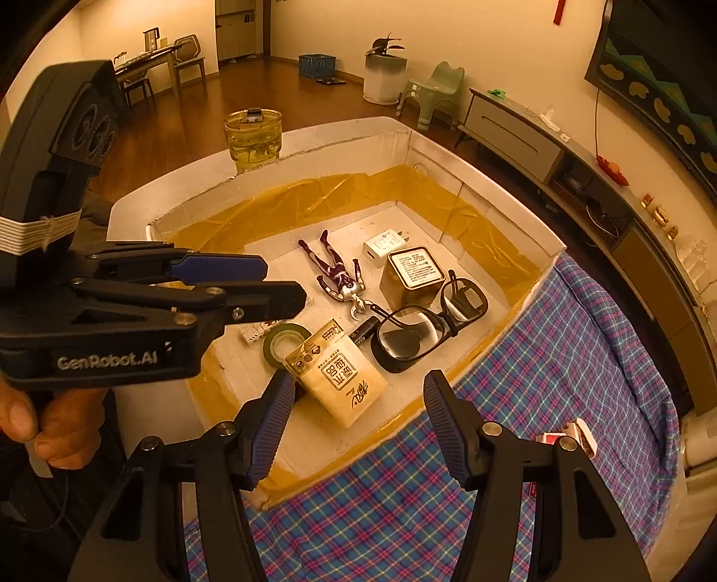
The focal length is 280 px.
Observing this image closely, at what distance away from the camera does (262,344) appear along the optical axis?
0.840 ft

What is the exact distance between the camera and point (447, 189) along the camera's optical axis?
11.40 inches

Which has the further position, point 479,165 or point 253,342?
point 479,165

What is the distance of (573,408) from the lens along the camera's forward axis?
24.0 cm

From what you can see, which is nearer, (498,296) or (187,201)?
(187,201)

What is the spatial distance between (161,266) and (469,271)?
0.32m

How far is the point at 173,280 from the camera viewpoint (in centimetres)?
13.3

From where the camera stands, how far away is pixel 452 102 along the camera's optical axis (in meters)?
1.46

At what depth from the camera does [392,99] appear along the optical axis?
5.938 ft

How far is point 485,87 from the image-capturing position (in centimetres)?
126.4

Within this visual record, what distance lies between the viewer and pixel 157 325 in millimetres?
60

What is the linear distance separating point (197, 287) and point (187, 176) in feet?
1.53

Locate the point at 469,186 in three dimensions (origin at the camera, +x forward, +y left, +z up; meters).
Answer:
(0.261, -0.119, 0.127)

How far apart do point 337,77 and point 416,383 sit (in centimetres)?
339.3

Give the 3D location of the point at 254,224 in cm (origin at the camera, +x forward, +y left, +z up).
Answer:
(25.7, 10.5, 8.0)

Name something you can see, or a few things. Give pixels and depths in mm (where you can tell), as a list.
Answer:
- cream packet (338, 374): 211 mm
- white charger (386, 246)
- small card box (571, 436)
- plaid cloth (560, 357): 270 mm
- square tin (412, 273): 256 mm

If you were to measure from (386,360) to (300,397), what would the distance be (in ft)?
0.28
